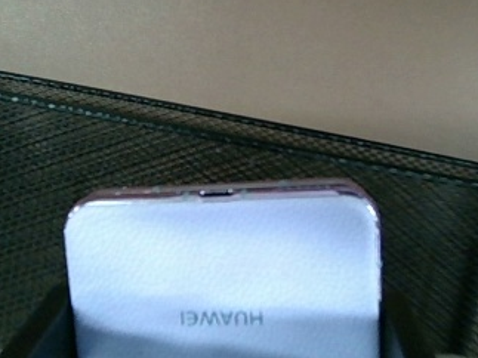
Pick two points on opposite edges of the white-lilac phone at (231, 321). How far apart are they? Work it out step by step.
True size ≈ 7.2 cm
Edges: (74, 329), (381, 315)
Size in pixels = √((381 − 74)² + (329 − 315)²) = 307 px
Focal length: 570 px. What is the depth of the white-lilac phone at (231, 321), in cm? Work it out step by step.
Depth = focal length × true size / size in pixels = 570 × 7.2 / 307 = 13.4 cm
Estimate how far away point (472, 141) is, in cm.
26.9
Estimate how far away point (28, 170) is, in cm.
25.4
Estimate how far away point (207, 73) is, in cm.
25.9
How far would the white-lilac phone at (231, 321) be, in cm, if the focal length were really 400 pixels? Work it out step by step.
Depth = focal length × true size / size in pixels = 400 × 7.2 / 307 = 9.4 cm
